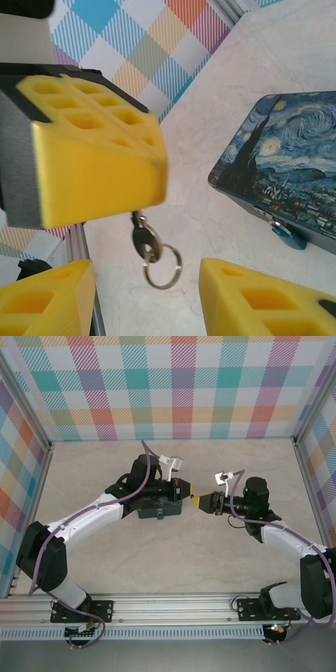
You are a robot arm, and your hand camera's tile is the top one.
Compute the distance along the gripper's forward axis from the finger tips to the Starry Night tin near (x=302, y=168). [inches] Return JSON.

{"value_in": 5.6}

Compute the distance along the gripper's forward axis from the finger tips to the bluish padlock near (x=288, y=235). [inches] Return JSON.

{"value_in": 5.6}

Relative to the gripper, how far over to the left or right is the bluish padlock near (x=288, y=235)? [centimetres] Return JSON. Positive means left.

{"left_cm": -14.0}

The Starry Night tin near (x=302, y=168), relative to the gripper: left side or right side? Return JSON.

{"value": "right"}

